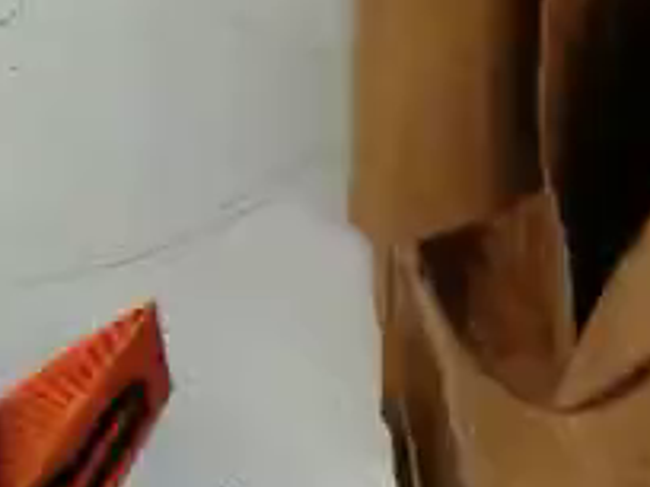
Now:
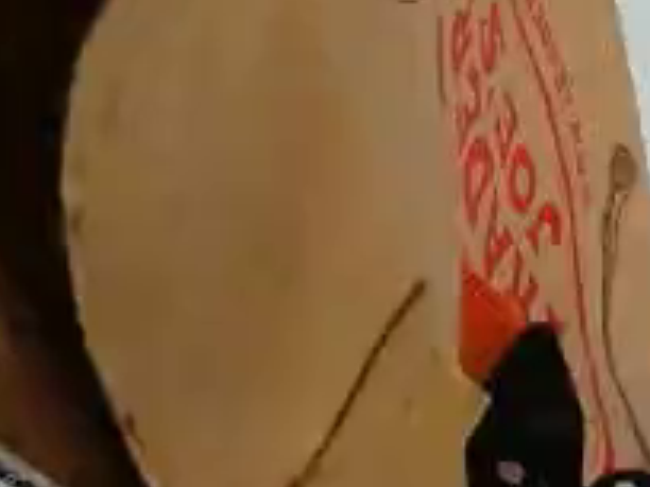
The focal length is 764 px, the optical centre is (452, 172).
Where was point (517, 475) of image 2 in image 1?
on the gripper
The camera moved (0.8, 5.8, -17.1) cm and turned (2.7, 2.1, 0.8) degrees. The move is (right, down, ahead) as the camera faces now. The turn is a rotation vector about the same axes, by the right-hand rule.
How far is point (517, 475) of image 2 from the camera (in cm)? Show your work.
Same point in image 1: it moves with the camera, so can't triangulate
Depth: about 13.0 cm
